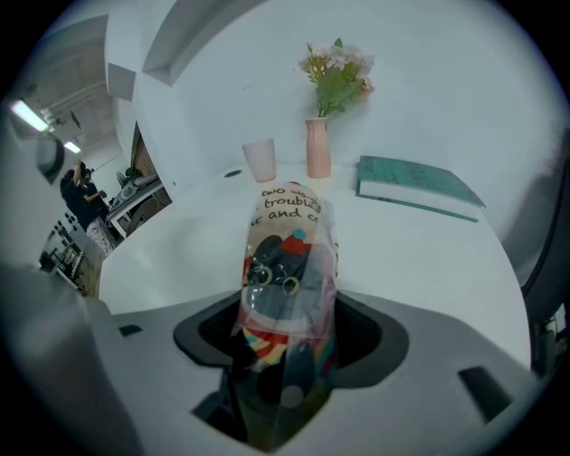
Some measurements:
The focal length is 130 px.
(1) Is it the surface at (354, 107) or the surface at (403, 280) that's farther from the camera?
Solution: surface at (354, 107)
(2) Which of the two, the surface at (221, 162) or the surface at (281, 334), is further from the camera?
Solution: surface at (221, 162)
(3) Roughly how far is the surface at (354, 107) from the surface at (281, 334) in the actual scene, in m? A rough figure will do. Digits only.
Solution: 0.42
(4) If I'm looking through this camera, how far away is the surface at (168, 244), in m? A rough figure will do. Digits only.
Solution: 0.21
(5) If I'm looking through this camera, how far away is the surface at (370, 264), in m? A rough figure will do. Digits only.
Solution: 0.13
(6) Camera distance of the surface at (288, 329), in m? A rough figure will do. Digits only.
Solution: 0.06
